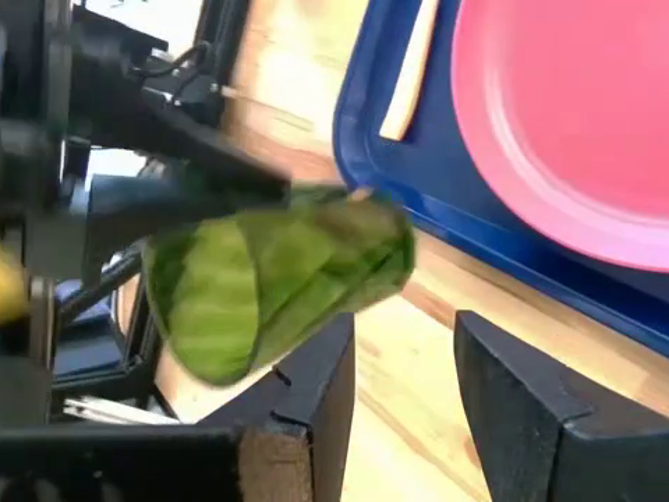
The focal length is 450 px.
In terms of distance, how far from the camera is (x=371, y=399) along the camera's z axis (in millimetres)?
374

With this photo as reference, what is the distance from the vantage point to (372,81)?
370 millimetres

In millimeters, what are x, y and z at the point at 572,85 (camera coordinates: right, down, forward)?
(140, -97, 254)

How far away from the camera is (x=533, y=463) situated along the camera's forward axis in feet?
0.215

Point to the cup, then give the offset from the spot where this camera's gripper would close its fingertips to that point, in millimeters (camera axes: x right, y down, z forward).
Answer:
(275, 279), offset (-41, -8, 63)

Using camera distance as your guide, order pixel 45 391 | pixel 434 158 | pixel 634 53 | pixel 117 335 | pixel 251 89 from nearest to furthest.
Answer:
pixel 45 391 < pixel 634 53 < pixel 434 158 < pixel 251 89 < pixel 117 335

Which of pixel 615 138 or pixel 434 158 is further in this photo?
pixel 434 158

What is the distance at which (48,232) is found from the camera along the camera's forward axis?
0.147 meters

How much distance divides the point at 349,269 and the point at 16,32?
13.3cm

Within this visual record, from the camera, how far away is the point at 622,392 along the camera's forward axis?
242 millimetres

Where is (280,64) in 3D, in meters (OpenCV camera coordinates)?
(-0.055, -0.195, 0.477)

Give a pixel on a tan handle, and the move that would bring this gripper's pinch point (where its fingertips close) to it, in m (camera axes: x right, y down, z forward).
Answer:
(407,84), offset (0.038, -0.146, 0.232)

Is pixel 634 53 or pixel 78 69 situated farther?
pixel 634 53

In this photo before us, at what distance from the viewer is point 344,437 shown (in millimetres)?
87

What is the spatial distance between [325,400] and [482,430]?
0.126 ft

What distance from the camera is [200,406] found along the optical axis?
1.881 feet

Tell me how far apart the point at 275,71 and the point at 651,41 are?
0.354 metres

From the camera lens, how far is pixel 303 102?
44.9 centimetres

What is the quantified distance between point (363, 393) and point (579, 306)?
0.200 metres
